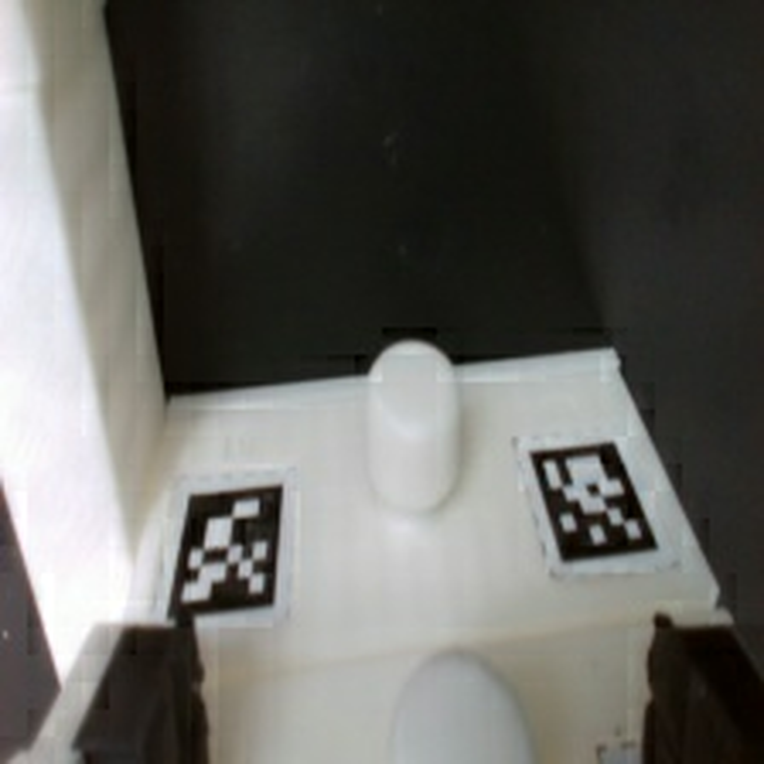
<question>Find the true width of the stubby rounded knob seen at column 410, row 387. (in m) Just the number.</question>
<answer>0.017</answer>
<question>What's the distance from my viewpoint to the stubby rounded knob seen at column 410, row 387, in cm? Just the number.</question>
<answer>10.6</answer>
